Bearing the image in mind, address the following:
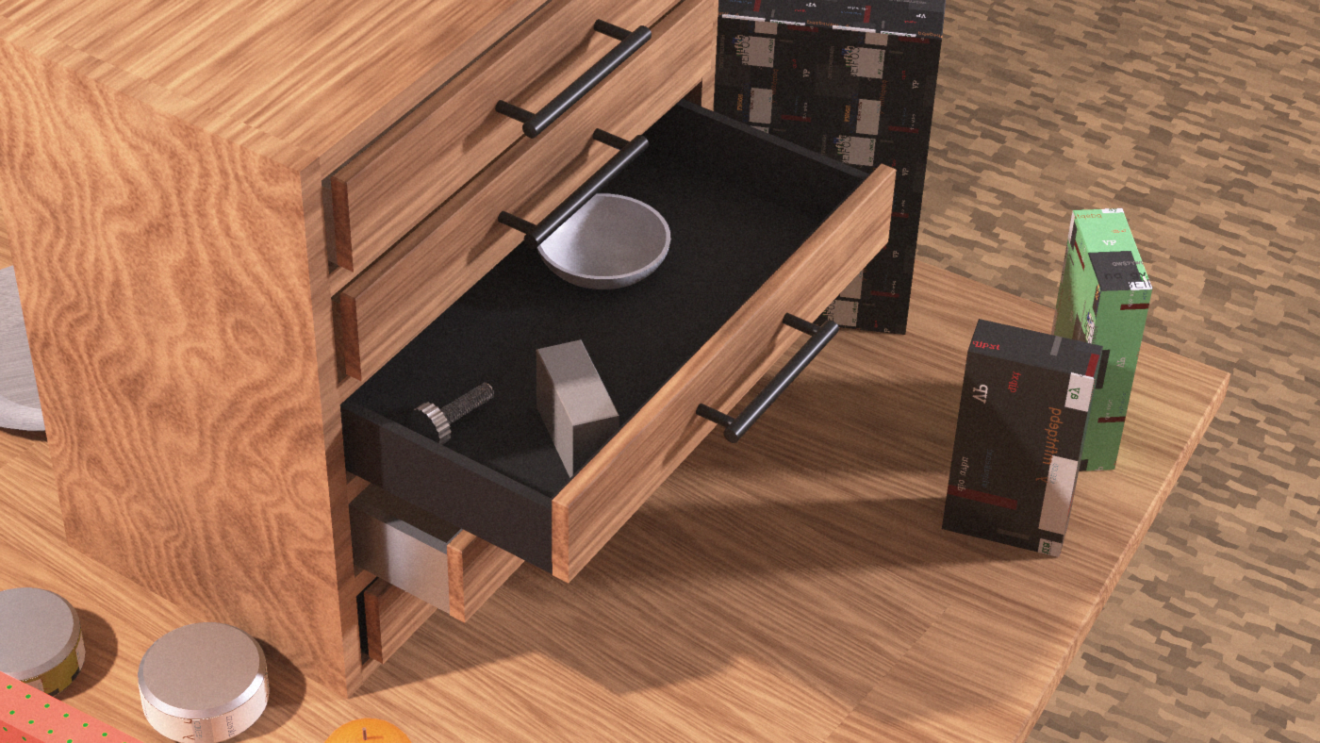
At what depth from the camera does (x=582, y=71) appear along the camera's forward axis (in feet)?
5.21

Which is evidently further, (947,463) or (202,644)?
(947,463)

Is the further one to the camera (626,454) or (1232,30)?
(1232,30)

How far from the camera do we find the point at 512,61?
4.945 feet

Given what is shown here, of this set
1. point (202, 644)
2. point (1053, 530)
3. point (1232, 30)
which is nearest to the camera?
point (202, 644)

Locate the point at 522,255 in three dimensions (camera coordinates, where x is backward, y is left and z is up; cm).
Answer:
(-173.0, 9.6, 8.2)

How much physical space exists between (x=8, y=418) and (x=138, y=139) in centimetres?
47.7

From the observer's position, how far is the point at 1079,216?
1800 millimetres

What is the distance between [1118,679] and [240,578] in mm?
1357

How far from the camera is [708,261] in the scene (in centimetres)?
173.0

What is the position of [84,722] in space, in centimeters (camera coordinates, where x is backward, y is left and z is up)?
(-100.1, 23.3, -14.2)

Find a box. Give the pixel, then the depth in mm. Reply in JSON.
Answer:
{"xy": [573, 403], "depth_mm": 1542}

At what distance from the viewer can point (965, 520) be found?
1.80 metres

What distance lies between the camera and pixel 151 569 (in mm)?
1728

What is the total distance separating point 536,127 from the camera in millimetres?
1493

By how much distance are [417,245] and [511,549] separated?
0.20m

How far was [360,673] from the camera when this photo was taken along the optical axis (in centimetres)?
167.9

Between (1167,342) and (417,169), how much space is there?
1.89 metres
